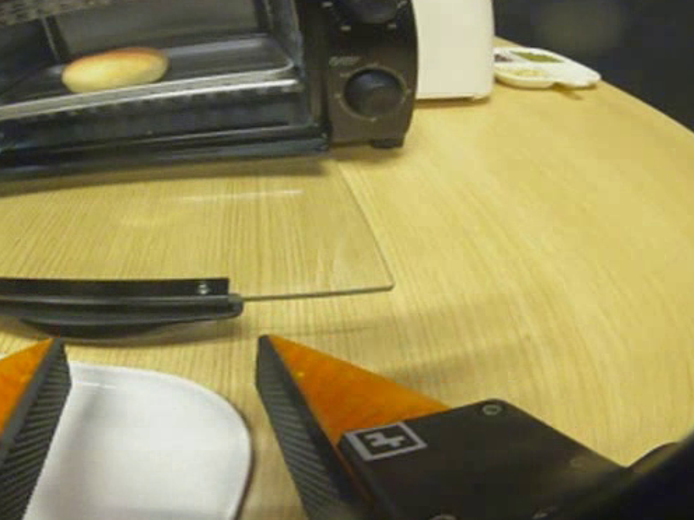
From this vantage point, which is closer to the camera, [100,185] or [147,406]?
[147,406]

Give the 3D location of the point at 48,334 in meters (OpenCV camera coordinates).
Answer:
(-0.140, 0.048, 0.188)

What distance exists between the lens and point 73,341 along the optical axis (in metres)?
0.188

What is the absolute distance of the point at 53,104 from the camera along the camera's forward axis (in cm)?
25.4

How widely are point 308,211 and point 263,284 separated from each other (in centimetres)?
7.1

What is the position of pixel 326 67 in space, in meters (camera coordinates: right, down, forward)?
(-0.006, -0.136, 0.267)

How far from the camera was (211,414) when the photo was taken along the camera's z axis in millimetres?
162

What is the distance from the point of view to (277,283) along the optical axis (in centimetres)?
22.9

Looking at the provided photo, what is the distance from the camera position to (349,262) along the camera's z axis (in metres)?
0.242

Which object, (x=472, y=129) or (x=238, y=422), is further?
(x=472, y=129)

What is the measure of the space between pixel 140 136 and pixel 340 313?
20.5 cm

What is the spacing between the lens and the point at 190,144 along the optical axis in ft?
0.949

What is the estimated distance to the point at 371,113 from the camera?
293mm

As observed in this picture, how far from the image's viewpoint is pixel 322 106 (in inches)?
11.48

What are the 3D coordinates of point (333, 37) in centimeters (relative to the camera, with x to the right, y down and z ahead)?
(0.2, -15.3, 25.1)

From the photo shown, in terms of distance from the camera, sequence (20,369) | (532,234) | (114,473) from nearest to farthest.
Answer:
(20,369), (114,473), (532,234)

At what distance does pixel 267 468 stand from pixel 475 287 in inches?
5.36

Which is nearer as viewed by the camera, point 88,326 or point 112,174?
point 88,326

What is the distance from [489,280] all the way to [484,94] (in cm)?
28.6

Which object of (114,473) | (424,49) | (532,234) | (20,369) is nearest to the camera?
(20,369)

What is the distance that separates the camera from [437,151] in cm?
34.5

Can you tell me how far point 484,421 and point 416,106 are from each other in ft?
1.249

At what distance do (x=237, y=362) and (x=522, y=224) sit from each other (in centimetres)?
18.9
